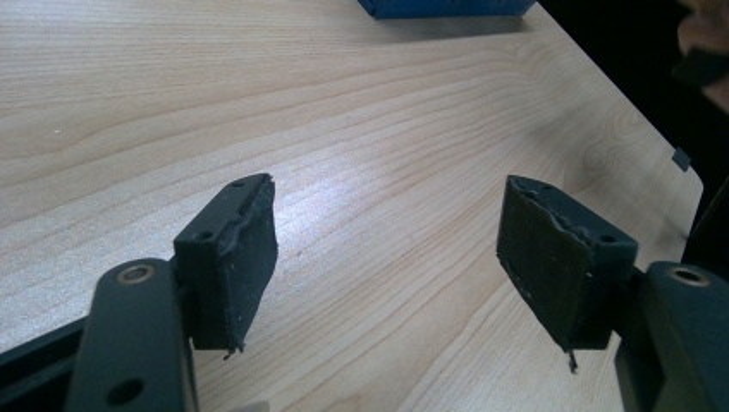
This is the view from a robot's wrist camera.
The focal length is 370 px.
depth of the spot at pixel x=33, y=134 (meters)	0.122
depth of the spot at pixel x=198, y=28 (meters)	0.180
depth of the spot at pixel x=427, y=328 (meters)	0.154
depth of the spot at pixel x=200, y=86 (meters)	0.163
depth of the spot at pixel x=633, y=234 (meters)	0.280
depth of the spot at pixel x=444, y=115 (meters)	0.241
